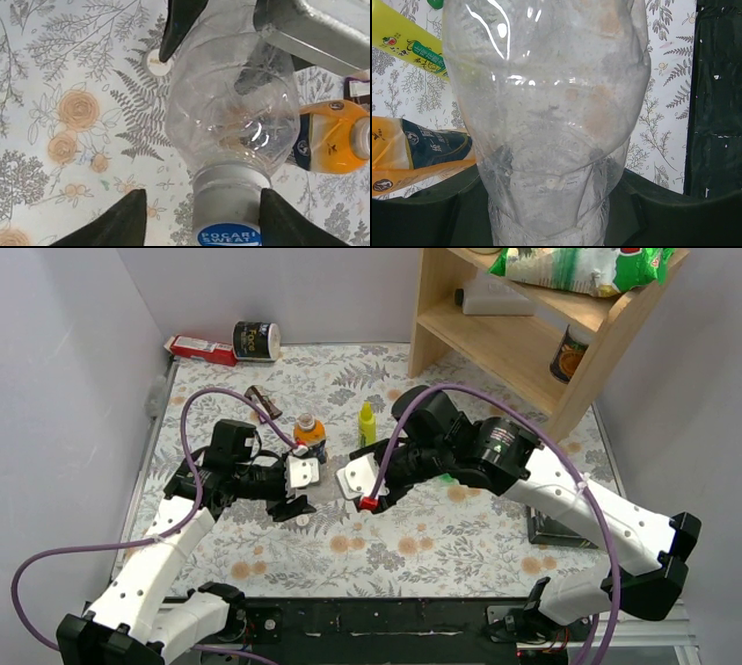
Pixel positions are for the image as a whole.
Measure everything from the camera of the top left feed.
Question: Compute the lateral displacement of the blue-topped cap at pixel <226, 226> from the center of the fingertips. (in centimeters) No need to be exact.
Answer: right 1 centimeter

